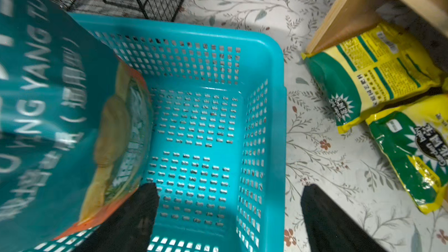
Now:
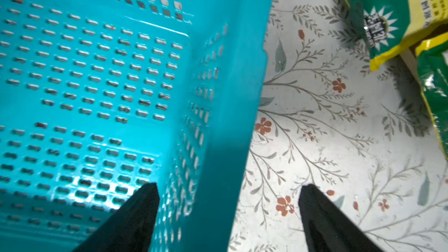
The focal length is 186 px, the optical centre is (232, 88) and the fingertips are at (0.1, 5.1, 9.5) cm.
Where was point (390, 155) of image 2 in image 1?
[376, 204]
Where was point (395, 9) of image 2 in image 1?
[349, 95]
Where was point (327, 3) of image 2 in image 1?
[312, 89]
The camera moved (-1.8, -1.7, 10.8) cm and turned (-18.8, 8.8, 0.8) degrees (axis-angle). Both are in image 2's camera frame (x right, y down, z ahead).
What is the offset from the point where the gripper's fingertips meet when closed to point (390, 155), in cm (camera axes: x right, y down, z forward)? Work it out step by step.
Same point in image 1: (376, 204)
Lens distortion: small
With the camera's turn undone = (376, 204) rotated by (18.8, -8.8, -0.8) degrees = (322, 124)
Shift in x = 322 - 390 = -68 px
Pixels from centre = 322 - 232 = 90 px
Depth = (focal length · move right - pixels from centre · move ahead) / shift = (186 · (-1.8) - 90 · 10.8) / (-68) = (-334.8 - 972) / (-68) = -1306.8 / (-68) = 19.2 cm
Right of the camera ≈ 16.4 cm
Down from the camera ≈ 6.5 cm
Offset = (right, down, depth) - fingertips = (16.4, 6.5, 19.2) - (0.1, 5.1, 9.5) = (16.3, 1.4, 9.7) cm
Between the fingers? no
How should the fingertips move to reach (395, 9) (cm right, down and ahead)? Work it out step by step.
Same point in image 1: (349, 95)
Lens distortion: small
With the camera's turn undone = (349, 95) rotated by (18.8, -8.8, -0.8) degrees = (316, 33)
Shift in x = 316 - 395 = -79 px
Pixels from centre = 316 - 232 = 84 px
Depth = (focal length · move right - pixels from centre · move ahead) / shift = (186 · (-1.8) - 84 · 10.8) / (-79) = (-334.8 - 907.2) / (-79) = -1242 / (-79) = 15.7 cm
Right of the camera ≈ 13.8 cm
Down from the camera ≈ -6.2 cm
Offset = (right, down, depth) - fingertips = (13.8, -6.2, 15.7) - (0.1, 5.1, 9.5) = (13.7, -11.3, 6.2) cm
Between the fingers? no
